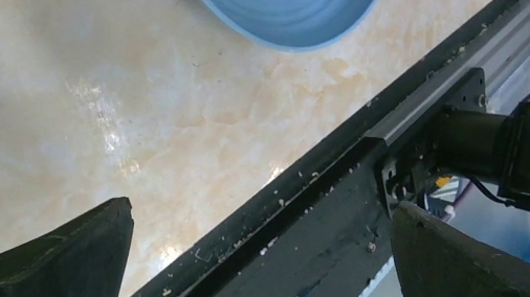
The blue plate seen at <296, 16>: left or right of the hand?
From what I can see, right.
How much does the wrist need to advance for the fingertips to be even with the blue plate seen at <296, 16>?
Estimated 6.2 inches.
